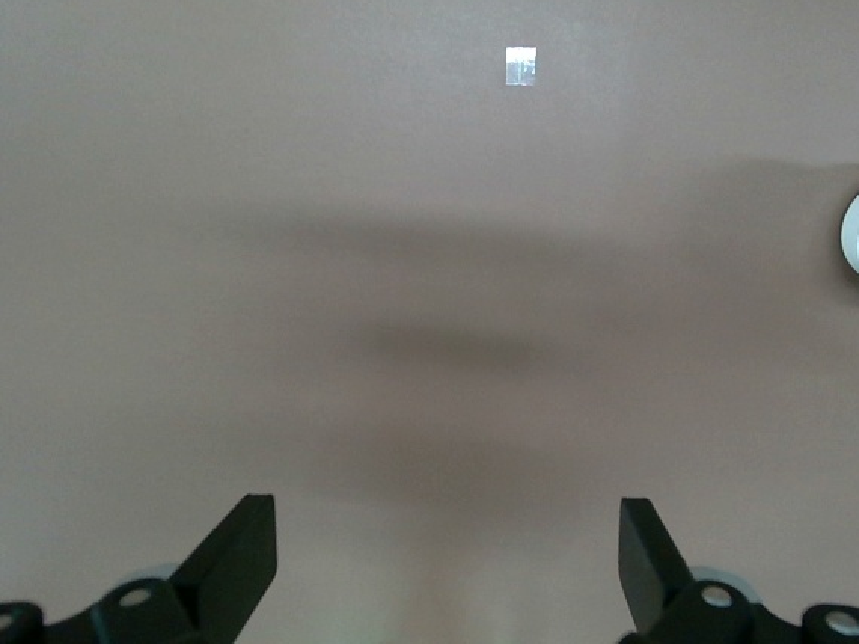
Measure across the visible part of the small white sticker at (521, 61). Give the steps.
True size ≈ 3.0 cm
Opposite edges: (521, 47), (521, 85)
Apparent size = 85 - 47 = 38 px
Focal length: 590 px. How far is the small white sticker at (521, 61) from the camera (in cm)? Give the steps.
Depth = focal length × true size / apparent size = 590 × 3.0 / 38 = 46.6 cm
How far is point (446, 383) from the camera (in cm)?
56.0
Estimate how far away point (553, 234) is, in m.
0.52
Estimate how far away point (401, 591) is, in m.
0.63
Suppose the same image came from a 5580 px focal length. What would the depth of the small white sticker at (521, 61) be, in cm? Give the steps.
Depth = focal length × true size / apparent size = 5580 × 3.0 / 38 = 440.5 cm
